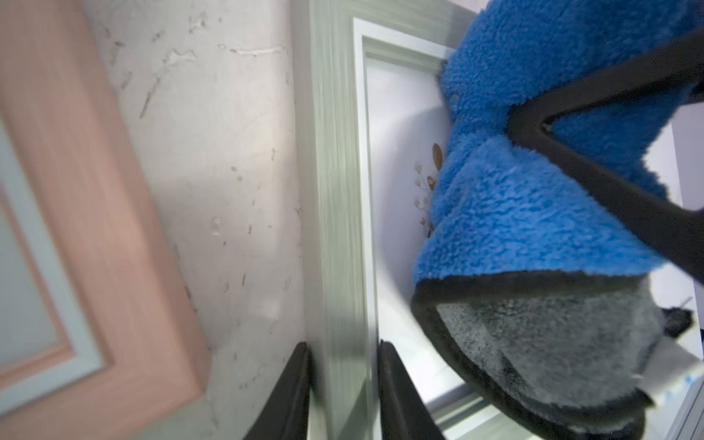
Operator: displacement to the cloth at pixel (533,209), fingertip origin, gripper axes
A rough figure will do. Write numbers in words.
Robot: Six centimetres to the right, six centimetres up, one centimetre forward
